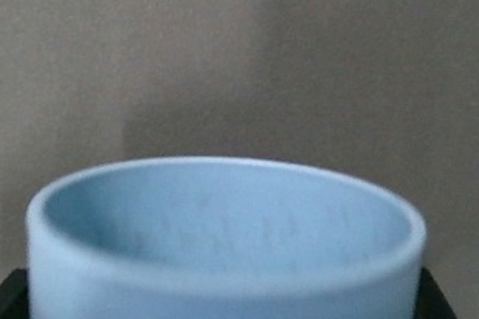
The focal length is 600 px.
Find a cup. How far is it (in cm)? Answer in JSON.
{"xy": [223, 301], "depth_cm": 9.3}
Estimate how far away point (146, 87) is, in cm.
16.4
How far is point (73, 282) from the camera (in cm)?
10.0
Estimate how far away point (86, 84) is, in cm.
16.3
